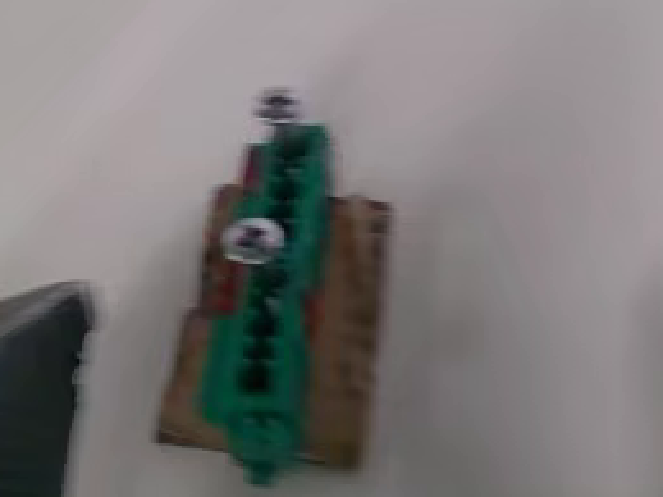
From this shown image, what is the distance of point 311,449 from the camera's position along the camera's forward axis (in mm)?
122

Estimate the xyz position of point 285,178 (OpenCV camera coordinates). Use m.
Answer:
(-0.006, -0.008, 0.122)

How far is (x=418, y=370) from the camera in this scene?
13.4cm

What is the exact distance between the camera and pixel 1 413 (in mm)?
75

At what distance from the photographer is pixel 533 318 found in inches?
5.35

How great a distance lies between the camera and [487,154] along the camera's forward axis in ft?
0.492

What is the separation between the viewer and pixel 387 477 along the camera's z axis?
0.126 meters

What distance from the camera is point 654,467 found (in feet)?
0.401

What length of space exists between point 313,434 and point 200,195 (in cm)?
4.3

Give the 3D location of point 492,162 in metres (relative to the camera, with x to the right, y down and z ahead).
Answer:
(0.024, -0.012, 0.149)

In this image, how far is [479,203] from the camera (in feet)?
0.478

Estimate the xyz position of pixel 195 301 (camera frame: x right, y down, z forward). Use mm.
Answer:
(-18, 7, 137)

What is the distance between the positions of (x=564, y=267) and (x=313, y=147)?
0.133 ft

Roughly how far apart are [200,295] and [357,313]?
0.022 m

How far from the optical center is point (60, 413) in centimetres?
9.7
